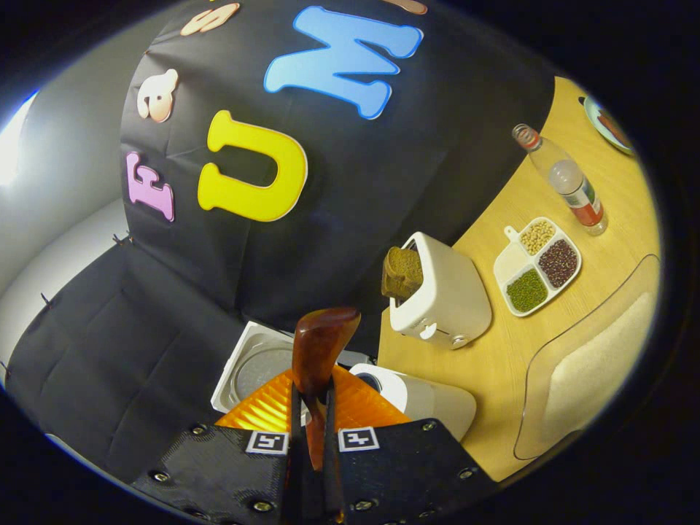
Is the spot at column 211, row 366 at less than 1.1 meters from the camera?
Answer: yes
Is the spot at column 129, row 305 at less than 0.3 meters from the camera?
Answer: no
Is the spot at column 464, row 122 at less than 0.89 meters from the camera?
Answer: yes
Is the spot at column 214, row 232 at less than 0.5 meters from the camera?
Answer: no
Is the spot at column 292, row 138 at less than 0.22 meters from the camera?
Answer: no
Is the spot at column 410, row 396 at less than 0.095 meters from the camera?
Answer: no
